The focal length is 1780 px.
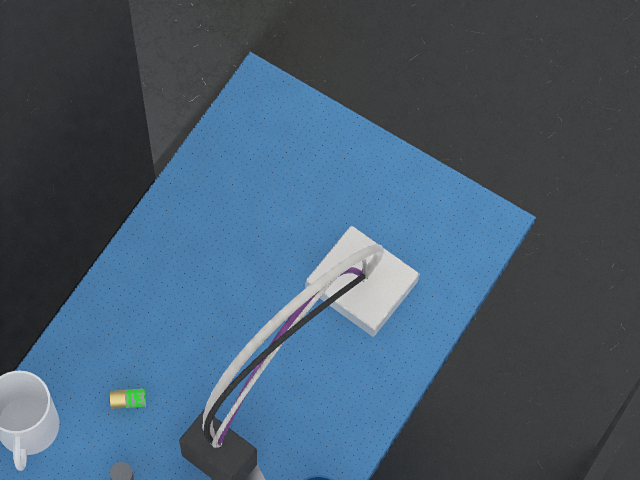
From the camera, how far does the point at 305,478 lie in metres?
2.452

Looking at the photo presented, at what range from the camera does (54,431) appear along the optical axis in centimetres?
252.1

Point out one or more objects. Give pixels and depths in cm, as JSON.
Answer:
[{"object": "mug", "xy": [26, 415], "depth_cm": 255.0}]

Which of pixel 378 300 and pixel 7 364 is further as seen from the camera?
pixel 7 364

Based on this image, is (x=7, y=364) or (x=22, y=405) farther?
(x=7, y=364)

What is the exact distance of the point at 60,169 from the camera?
305.8 centimetres

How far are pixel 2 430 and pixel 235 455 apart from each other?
32.0cm

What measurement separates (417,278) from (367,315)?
0.324 feet

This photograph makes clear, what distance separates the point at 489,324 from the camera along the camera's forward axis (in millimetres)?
3479

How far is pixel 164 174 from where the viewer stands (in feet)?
8.860

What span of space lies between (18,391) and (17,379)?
5.3 centimetres

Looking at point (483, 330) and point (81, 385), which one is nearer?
point (81, 385)

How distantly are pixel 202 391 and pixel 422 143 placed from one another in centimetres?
119.0

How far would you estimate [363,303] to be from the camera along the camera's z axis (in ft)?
8.502

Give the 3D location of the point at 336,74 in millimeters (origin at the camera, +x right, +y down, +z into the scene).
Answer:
(34, -342, 3677)

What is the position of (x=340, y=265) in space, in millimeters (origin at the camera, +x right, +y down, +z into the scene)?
(27, 34, 2383)

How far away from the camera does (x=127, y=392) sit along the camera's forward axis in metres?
2.545

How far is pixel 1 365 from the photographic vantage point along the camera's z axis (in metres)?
3.341
